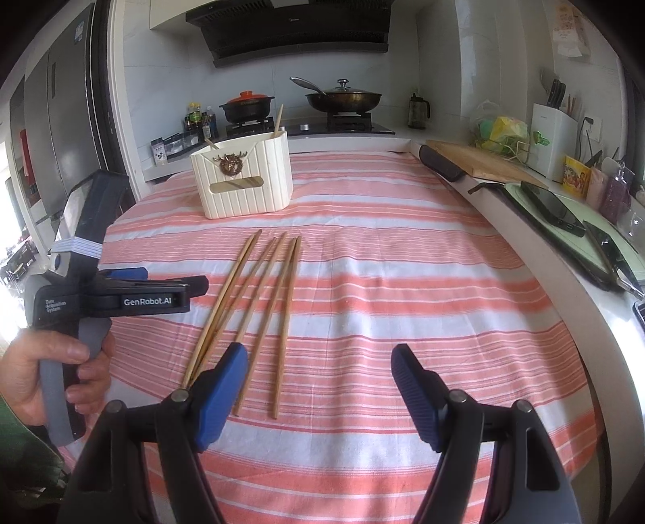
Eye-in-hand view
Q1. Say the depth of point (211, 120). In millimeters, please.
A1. About 1051 mm

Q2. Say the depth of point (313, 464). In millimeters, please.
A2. About 126 mm

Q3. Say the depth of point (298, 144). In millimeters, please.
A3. About 720 mm

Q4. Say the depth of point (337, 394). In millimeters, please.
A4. About 166 mm

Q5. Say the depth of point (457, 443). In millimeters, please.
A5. About 50 mm

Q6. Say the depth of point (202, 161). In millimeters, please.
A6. About 338 mm

